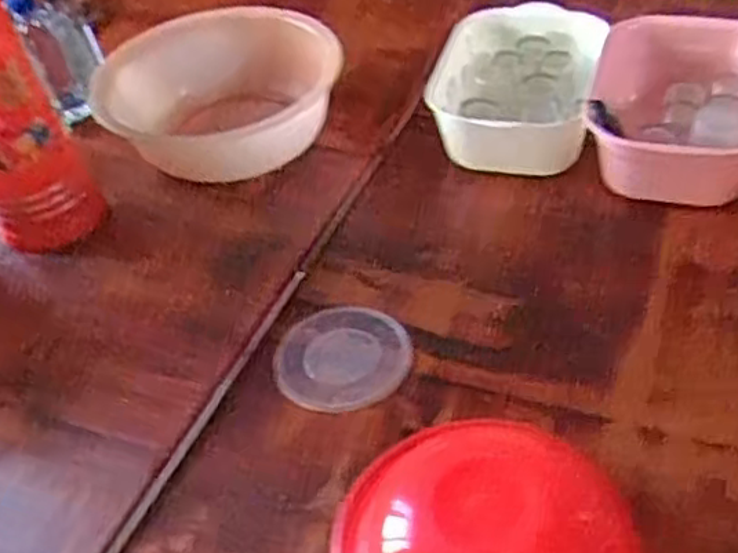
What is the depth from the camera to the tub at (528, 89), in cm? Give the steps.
Opposite edges: (424, 89), (590, 89)
Physical size across the line of sight ≈ 22.4 cm
Apparent size = 590 − 424 = 166 px
Focal length ≈ 820 px
Depth = focal length × physical size ÷ apparent size = 820 × 22.4 ÷ 166 = 110.7 cm
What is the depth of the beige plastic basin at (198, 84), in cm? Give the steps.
Opposite edges: (89, 95), (331, 95)
Physical size across the line of sight ≈ 32.5 cm
Apparent size = 331 − 89 = 242 px
Depth = focal length × physical size ÷ apparent size = 820 × 32.5 ÷ 242 = 110.1 cm
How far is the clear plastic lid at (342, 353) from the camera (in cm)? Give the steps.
Opposite edges: (273, 357), (413, 357)
Physical size across the line of sight ≈ 15.5 cm
Apparent size = 413 − 273 = 140 px
Depth = focal length × physical size ÷ apparent size = 820 × 15.5 ÷ 140 = 90.8 cm
